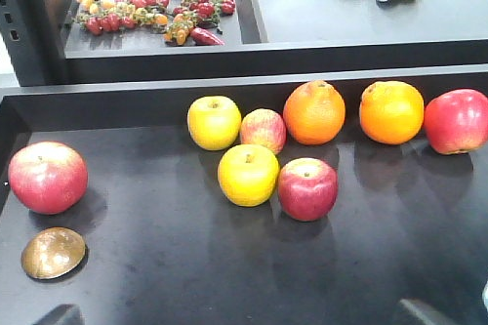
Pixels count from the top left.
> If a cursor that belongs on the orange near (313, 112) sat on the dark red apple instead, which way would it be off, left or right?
right
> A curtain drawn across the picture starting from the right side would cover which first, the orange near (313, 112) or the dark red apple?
the dark red apple
